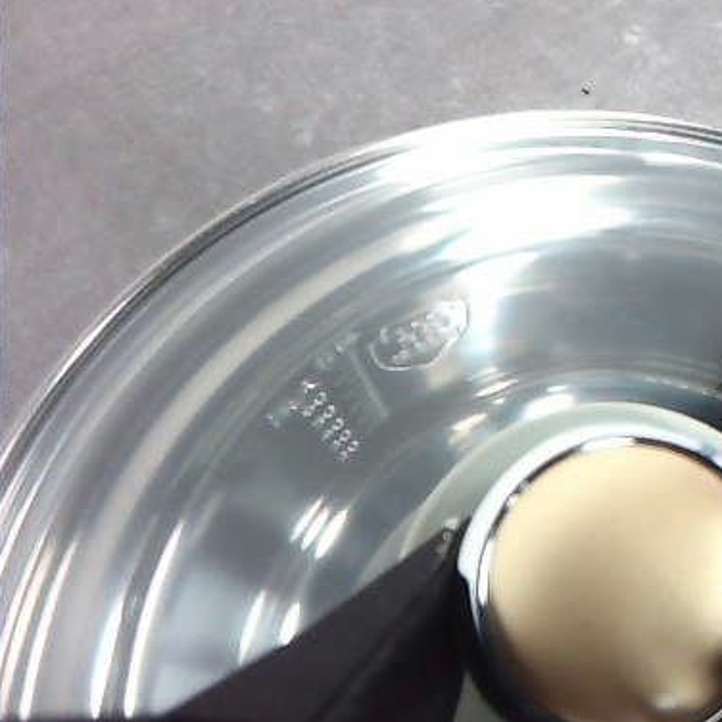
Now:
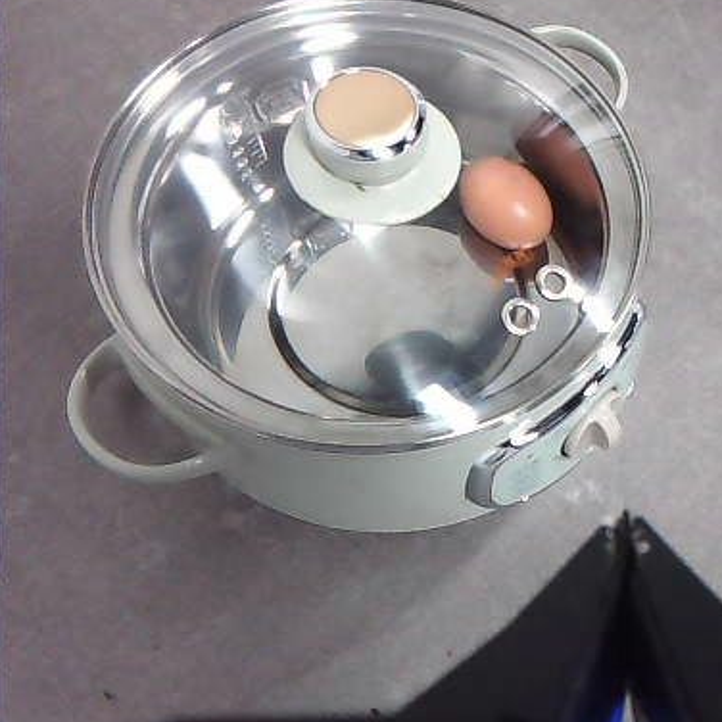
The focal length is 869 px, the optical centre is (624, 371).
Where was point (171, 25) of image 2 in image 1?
[253, 118]
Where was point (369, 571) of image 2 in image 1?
out of view
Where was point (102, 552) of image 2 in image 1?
out of view
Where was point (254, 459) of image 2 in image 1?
out of view
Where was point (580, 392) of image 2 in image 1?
out of view
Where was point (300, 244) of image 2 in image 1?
hidden
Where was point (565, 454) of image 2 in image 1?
out of view
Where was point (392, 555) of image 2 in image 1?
out of view
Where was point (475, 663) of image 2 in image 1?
on the gripper
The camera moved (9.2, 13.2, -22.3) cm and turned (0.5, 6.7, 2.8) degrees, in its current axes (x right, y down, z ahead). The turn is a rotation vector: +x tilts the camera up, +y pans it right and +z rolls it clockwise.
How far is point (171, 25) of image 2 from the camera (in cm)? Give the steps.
Match in image 1: (253, 118)
Lens distortion: small
Without the rotation = (253, 118) rotated by (-0.5, -6.7, -2.8) degrees = (114, 133)
Shift in y = 133 - 25 = 108 px
Pixels from centre = 133 - 371 = -238 px
Depth = (focal length × move down - pixels from centre × move ahead) / shift = (869 × 13.2 - (-238) × (-22.3)) / 108 = (11470.8 - 5307.4) / 108 = 6163.4 / 108 = 57.1 cm
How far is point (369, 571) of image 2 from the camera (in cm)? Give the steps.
Match in image 1: out of view, so can't triangulate
Estimated depth ≈ 46.0 cm
